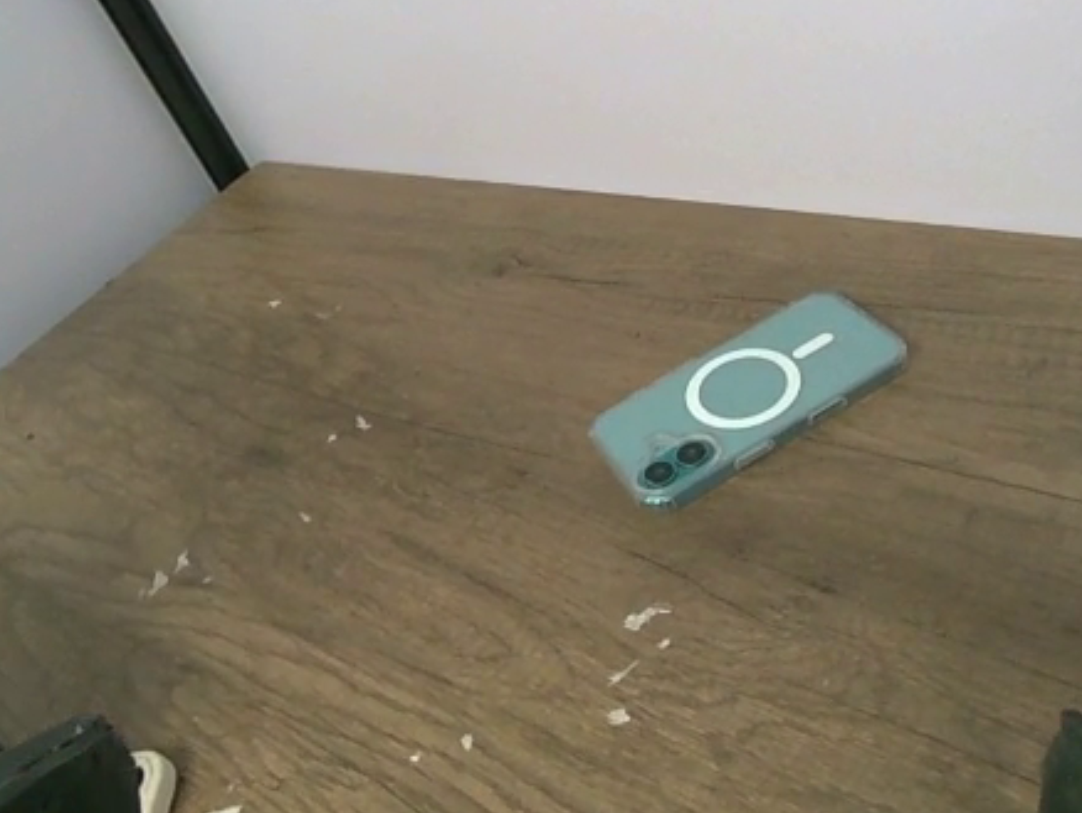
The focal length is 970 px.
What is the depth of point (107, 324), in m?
0.759
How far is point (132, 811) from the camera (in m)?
0.093
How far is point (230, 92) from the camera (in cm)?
85.4
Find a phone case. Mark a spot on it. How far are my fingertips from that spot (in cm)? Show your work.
Where the fingertips would meet: pixel (591, 778), depth ≈ 9.5 cm
Phone case: pixel (813, 357), depth ≈ 47.4 cm
Ahead = object depth - fingertip depth = 47.4 - 9.5 = 37.9 cm
Right of the fingertips ≈ 11.5 cm
Down from the fingertips ≈ -7.0 cm
Total distance = sqrt(ahead^2 + right^2 + down^2) = sqrt(37.9^2 + 11.5^2 + (-7.0)^2) = 40.2 cm
